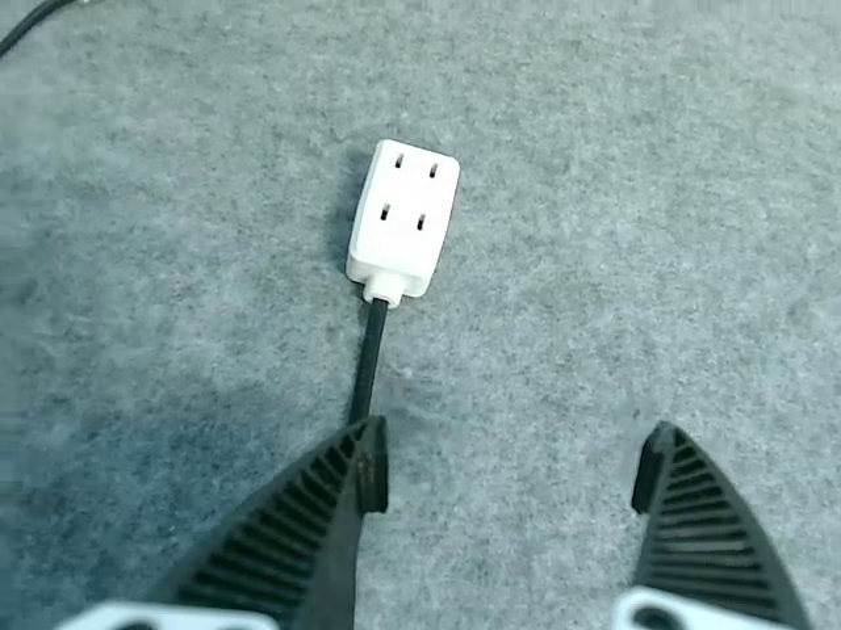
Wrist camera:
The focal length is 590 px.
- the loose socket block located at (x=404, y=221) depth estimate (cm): 20
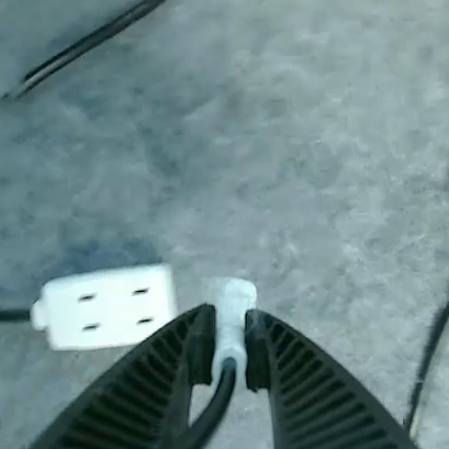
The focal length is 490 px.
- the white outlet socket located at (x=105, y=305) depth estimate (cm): 20
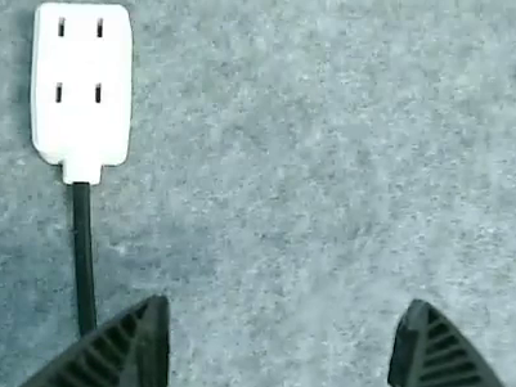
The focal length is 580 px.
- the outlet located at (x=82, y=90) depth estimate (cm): 18
